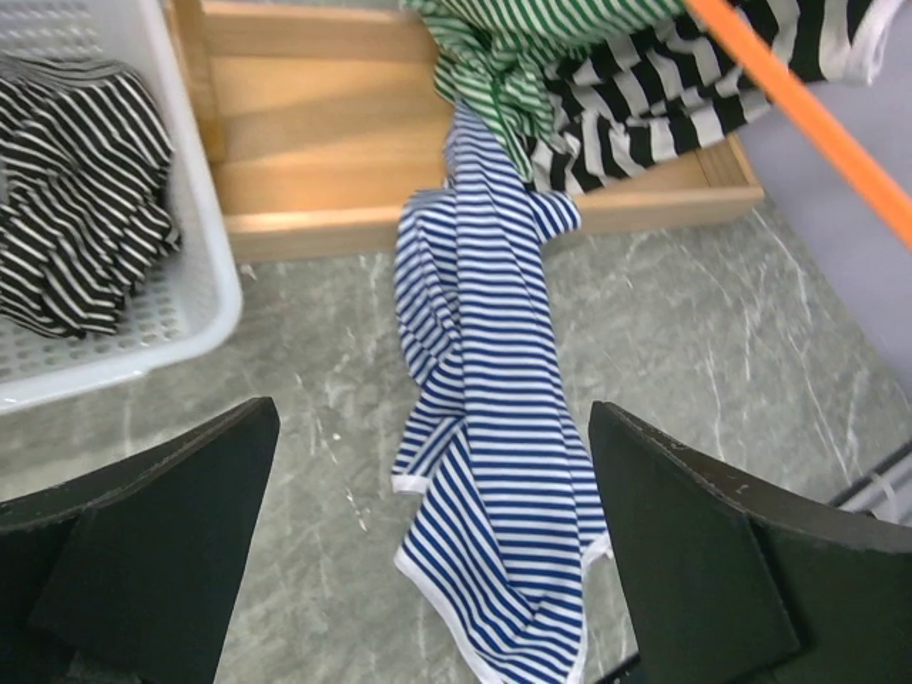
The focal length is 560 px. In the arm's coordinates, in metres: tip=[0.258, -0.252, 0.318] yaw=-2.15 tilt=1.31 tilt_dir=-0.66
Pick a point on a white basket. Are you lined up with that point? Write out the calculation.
White basket: at (185, 314)
Going straight down, the gripper lands at: (329, 524)
Gap right in the picture ≈ -0.126 m
Gap up in the picture ≈ 0.151 m
Picture right, in the arm's axes = (cos(yaw), sin(yaw)) = (cos(-2.15), sin(-2.15)) = (-0.547, -0.837)
Picture up, in the arm's axes = (-sin(yaw), cos(yaw)) = (0.837, -0.547)
Move = gap right × picture right + gap up × picture up = -0.126 × (-0.547, -0.837) + 0.151 × (0.837, -0.547) = (0.195, 0.023) m
Target = tip + move = (0.258, -0.252) + (0.195, 0.023) = (0.453, -0.229) m
Length of the move = √(0.195² + 0.023²) = 0.196 m
Lined up (within 0.02 m)? 0.196 ≥ 0.02, so no
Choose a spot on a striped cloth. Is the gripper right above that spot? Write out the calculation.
Striped cloth: at (87, 227)
Going straight down, the gripper lands at: (329, 524)
Gap right in the picture ≈ -0.188 m
Gap up in the picture ≈ 0.182 m
Picture right, in the arm's axes = (cos(yaw), sin(yaw)) = (cos(-2.15), sin(-2.15)) = (-0.547, -0.837)
Picture up, in the arm's axes = (-sin(yaw), cos(yaw)) = (0.837, -0.547)
Move = gap right × picture right + gap up × picture up = -0.188 × (-0.547, -0.837) + 0.182 × (0.837, -0.547) = (0.255, 0.058) m
Target = tip + move = (0.258, -0.252) + (0.255, 0.058) = (0.513, -0.194) m
Length of the move = √(0.255² + 0.058²) = 0.262 m
Lined up (within 0.02 m)? 0.262 ≥ 0.02, so no
